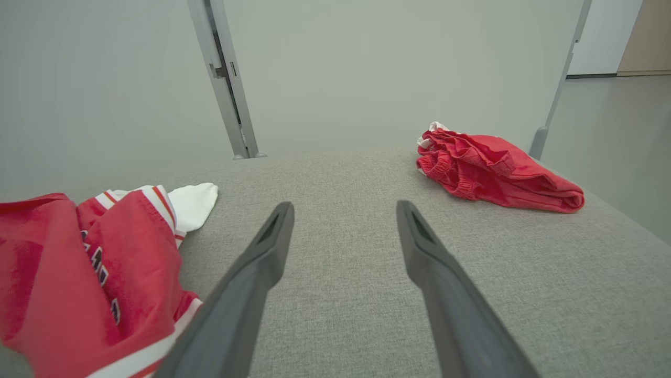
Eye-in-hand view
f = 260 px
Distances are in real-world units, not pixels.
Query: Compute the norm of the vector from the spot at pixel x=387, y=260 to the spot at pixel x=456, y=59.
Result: 0.709m
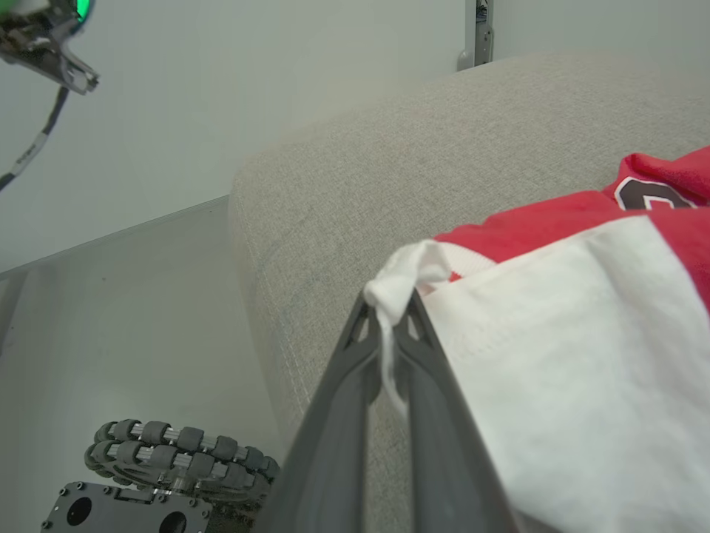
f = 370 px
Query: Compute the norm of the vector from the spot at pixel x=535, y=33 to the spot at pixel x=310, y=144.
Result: 0.794m
